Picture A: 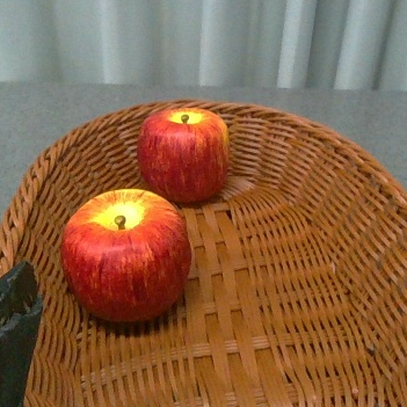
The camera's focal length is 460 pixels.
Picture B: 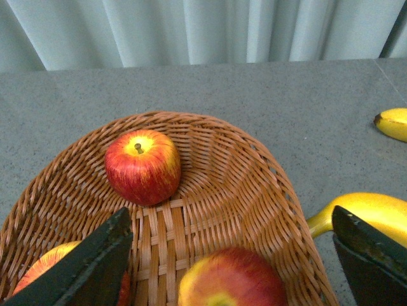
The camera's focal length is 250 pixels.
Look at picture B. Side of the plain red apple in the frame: left.
